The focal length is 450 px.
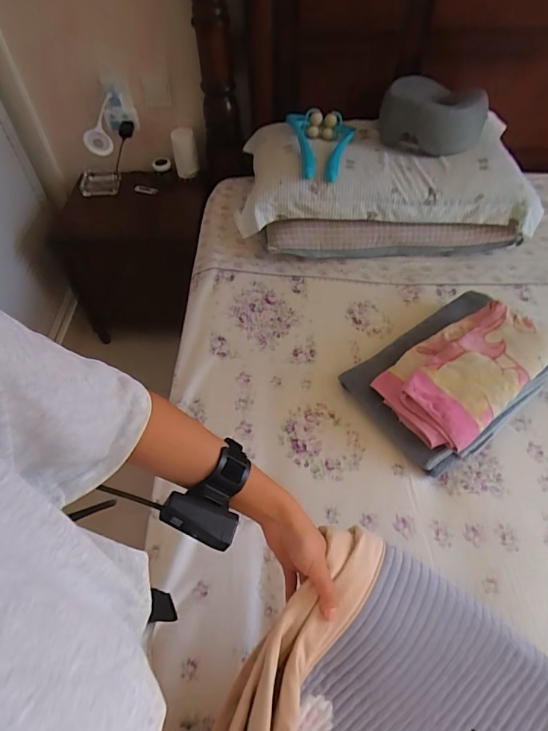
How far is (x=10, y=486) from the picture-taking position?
25.0cm

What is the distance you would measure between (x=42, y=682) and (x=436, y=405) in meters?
0.717

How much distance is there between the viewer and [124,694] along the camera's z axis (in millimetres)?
297

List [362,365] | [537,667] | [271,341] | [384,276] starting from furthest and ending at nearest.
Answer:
[384,276], [271,341], [362,365], [537,667]

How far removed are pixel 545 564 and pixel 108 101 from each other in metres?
1.678

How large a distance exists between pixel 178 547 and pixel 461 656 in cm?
44.9

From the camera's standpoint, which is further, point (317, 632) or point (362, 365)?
point (362, 365)

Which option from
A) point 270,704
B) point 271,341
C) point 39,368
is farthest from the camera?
point 271,341

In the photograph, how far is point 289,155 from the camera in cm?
119.9

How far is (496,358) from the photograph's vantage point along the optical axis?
83.3 centimetres

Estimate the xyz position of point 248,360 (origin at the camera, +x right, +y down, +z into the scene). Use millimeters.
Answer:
(-58, -11, 1028)

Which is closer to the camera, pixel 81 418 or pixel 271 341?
pixel 81 418

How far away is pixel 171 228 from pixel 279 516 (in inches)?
47.78

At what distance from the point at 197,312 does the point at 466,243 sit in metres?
0.706

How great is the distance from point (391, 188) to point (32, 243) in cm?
129.4

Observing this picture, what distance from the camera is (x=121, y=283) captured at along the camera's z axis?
1588 mm

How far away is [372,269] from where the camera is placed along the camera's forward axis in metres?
1.203

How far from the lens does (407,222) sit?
3.607ft

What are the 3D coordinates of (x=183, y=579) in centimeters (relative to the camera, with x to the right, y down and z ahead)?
(-14.8, 35.1, 72.9)

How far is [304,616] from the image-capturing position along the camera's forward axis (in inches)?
17.53

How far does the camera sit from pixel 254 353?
1.042m

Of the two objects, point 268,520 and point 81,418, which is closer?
point 81,418

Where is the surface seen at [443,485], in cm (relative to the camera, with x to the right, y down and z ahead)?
(31.5, 22.2, 82.2)
